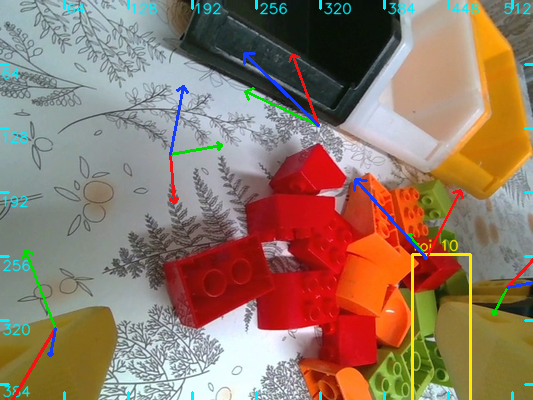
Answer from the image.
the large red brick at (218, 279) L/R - Left.
